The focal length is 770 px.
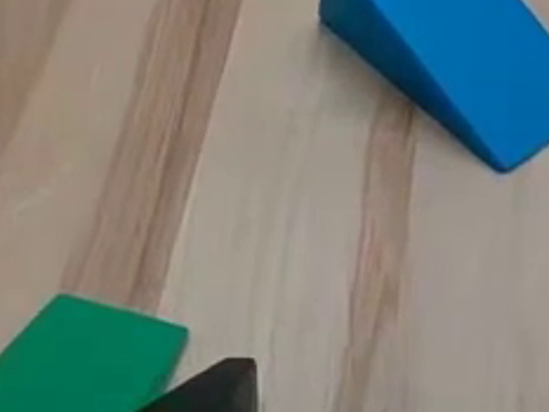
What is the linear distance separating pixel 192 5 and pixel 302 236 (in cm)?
7.6

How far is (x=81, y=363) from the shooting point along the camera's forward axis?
143 millimetres

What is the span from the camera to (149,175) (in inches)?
6.73

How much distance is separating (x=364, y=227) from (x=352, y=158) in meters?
0.017

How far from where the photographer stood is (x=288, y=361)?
5.52 inches

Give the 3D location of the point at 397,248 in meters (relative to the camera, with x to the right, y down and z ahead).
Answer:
(0.024, 0.008, 0.149)

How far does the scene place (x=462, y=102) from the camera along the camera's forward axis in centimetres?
15.4

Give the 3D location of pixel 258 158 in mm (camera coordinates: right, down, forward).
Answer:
(-3, -10, 168)

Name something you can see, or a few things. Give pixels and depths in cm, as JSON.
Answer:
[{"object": "blue wedge", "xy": [453, 27], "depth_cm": 15.7}]

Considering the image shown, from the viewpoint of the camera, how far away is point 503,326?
0.135 metres

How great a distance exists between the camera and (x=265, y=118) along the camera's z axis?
17.4 cm

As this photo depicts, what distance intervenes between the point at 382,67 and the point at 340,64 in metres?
0.012

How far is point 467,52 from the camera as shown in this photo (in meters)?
0.156

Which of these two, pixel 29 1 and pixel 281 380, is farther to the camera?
pixel 29 1

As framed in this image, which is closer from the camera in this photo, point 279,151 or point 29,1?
point 279,151

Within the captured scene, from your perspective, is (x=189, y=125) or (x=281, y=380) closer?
(x=281, y=380)

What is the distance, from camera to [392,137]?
16.4cm
